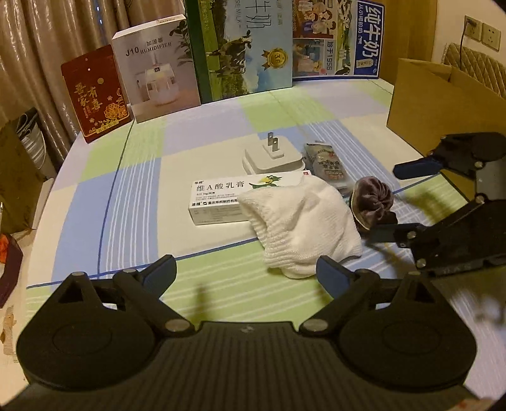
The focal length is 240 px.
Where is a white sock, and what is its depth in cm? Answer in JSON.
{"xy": [300, 224], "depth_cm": 17.3}
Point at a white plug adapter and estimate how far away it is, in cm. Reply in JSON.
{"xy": [273, 156], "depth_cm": 25.4}
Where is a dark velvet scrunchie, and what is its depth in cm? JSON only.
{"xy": [373, 199], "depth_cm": 19.3}
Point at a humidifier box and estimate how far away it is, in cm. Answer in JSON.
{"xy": [155, 70], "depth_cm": 34.8}
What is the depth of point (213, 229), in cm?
23.3
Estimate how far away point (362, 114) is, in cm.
37.5
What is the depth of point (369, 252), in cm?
19.9
